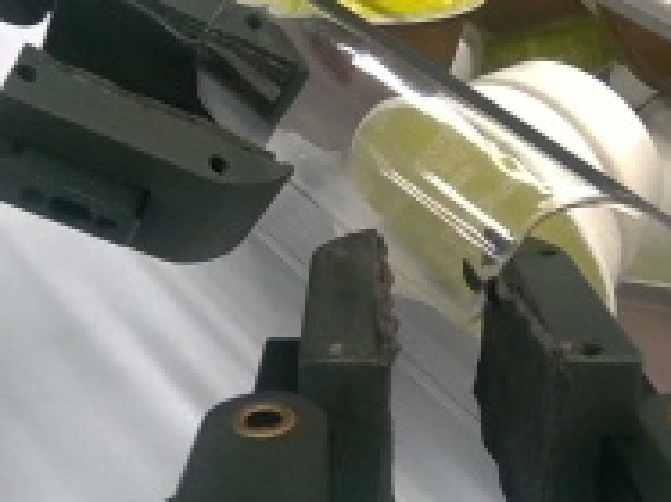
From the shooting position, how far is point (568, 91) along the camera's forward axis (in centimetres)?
10.6

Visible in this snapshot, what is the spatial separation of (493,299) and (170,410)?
12.6cm

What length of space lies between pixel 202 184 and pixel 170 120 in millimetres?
11

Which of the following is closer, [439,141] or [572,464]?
[572,464]

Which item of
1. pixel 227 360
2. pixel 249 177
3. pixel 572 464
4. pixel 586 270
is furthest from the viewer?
pixel 227 360

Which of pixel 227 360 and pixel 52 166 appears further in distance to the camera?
pixel 227 360

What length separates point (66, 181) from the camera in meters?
0.109

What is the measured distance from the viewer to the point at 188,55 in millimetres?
125

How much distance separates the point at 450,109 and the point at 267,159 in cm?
3.0

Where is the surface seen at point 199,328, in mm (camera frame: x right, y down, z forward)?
(-36, 20, 207)

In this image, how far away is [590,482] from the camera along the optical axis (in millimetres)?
72

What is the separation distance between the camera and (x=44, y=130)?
0.106m

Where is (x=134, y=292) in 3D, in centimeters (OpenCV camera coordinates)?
(-5.5, 1.1, 21.6)

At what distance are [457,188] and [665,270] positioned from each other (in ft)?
0.090

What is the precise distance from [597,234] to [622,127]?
0.020 meters

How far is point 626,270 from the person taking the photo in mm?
93

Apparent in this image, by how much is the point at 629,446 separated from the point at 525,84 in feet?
0.190

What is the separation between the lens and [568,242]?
9.3 centimetres

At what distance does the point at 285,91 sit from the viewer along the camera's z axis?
11.3 centimetres

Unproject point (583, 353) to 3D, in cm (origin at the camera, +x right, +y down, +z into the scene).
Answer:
(2.3, 0.9, 7.1)

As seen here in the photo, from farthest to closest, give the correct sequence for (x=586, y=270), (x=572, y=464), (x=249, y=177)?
(x=249, y=177), (x=586, y=270), (x=572, y=464)

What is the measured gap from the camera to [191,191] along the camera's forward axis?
0.365 feet

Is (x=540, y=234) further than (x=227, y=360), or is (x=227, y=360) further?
(x=227, y=360)
